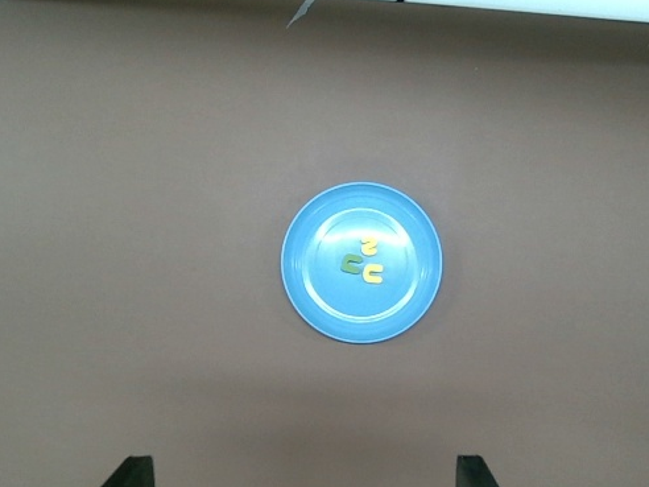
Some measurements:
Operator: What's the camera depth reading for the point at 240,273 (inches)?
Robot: approximately 25.8 inches
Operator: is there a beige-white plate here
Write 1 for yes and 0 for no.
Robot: 0
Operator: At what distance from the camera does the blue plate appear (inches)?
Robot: approximately 25.1 inches
